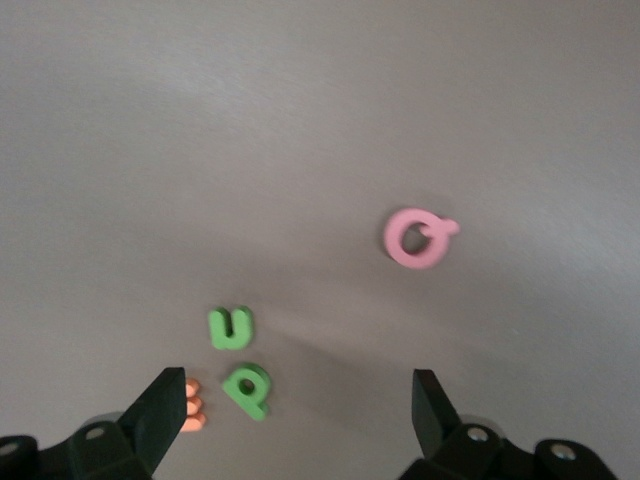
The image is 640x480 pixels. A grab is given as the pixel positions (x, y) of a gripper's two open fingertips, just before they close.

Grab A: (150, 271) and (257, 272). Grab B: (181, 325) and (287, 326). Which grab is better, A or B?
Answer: B

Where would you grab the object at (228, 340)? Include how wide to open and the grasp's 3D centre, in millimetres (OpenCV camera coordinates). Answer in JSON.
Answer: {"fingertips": [[197, 326], [269, 325]], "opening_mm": 45, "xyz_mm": [-54, 49, 235]}

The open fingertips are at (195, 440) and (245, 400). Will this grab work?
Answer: No

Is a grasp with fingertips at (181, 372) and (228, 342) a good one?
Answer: No

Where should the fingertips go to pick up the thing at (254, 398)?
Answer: [[228, 409], [280, 366]]

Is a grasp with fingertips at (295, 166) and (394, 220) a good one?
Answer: No

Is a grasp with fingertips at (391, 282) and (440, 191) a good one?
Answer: Yes

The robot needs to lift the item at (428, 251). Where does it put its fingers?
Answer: [[379, 271], [460, 197]]

